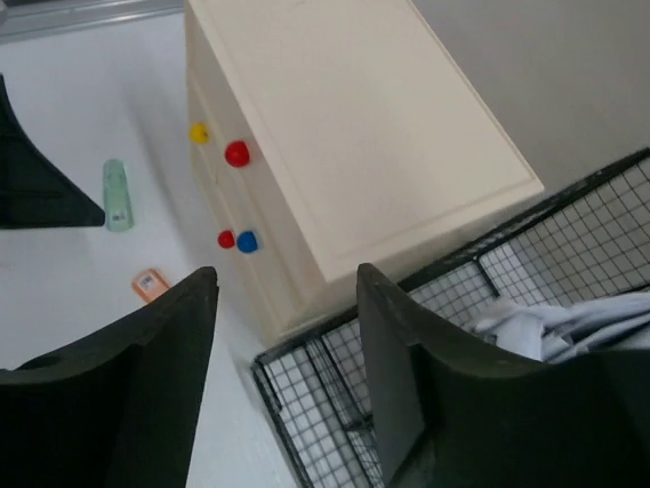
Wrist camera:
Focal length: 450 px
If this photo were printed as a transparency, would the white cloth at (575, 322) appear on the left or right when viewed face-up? Right
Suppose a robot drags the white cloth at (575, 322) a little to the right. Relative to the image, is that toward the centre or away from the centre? Away from the centre
